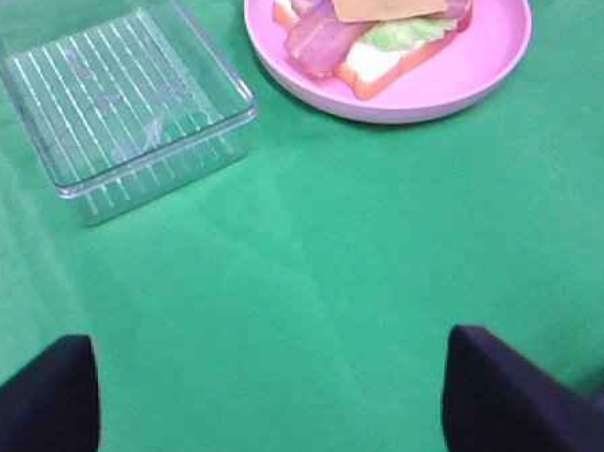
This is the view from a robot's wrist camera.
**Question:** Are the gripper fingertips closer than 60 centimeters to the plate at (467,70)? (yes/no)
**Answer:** yes

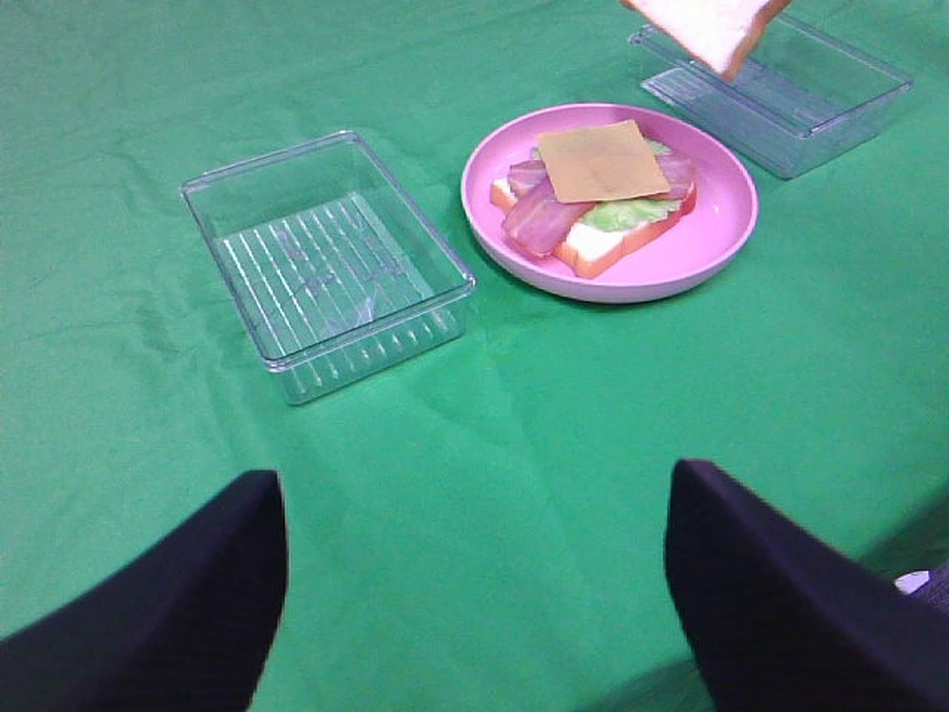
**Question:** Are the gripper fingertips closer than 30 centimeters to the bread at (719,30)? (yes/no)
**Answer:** no

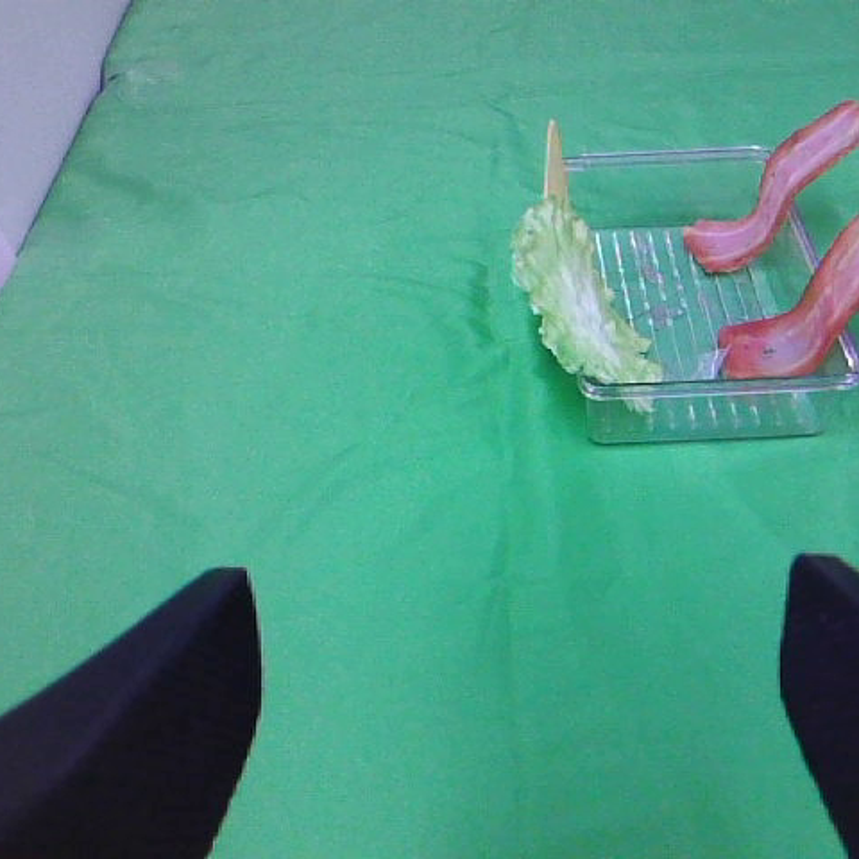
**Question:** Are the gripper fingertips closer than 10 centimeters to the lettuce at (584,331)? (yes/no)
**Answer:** no

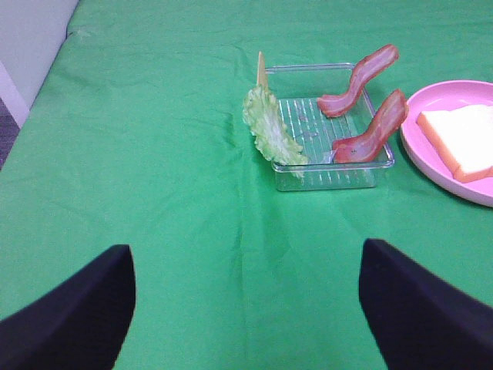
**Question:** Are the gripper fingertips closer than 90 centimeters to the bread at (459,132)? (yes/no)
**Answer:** yes

